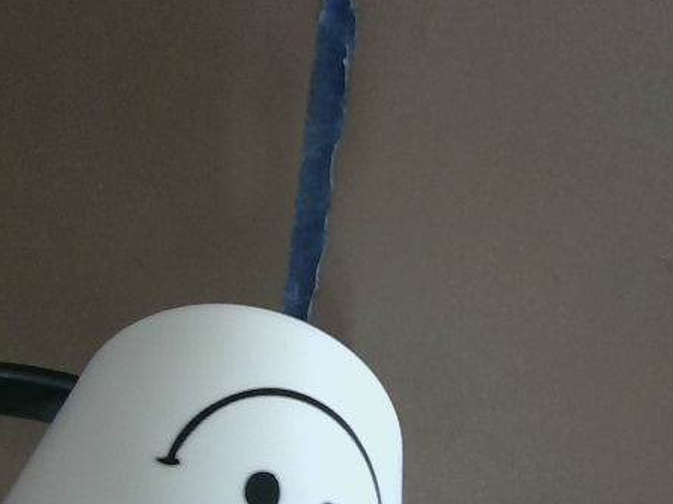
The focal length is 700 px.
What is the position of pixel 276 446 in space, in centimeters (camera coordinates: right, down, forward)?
(-0.9, 2.9, 10.4)

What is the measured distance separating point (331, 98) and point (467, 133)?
0.037 meters

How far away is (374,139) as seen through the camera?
18.6cm

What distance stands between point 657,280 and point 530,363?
0.044 m

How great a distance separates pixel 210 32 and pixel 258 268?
63mm

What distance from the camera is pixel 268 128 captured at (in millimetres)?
183

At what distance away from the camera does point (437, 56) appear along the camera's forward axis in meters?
0.180

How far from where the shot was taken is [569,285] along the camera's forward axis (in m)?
0.204

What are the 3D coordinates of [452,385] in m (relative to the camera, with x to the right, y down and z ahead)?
(0.035, 0.041, 0.212)

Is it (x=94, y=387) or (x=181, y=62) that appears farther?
(x=181, y=62)

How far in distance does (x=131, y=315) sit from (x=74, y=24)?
7.7cm

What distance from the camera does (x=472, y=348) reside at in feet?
0.684

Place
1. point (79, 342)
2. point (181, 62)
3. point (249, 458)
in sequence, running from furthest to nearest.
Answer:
1. point (79, 342)
2. point (181, 62)
3. point (249, 458)

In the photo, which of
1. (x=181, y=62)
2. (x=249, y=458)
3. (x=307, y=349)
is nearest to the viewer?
(x=249, y=458)

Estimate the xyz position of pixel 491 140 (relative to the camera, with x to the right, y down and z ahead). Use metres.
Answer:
(0.041, -0.029, 0.188)

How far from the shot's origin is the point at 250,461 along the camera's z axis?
0.099 metres

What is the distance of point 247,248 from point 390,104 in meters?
0.054

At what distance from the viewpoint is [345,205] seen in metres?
0.191

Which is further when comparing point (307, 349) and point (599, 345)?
point (599, 345)

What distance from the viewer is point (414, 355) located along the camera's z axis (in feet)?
0.682

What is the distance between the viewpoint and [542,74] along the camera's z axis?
7.23 inches

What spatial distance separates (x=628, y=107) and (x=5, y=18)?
6.23 inches

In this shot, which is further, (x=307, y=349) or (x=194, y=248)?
(x=194, y=248)
